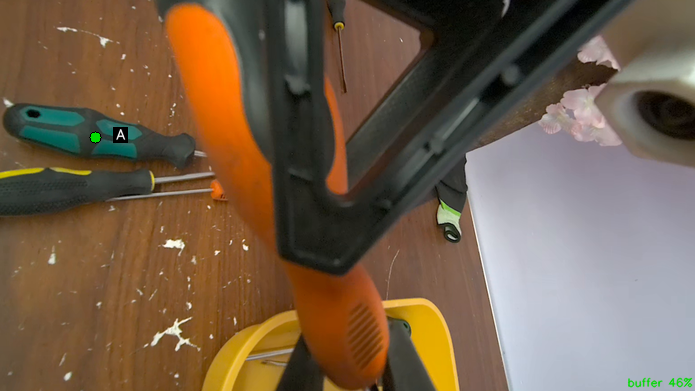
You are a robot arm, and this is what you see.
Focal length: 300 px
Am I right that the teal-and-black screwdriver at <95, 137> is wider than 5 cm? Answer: No.
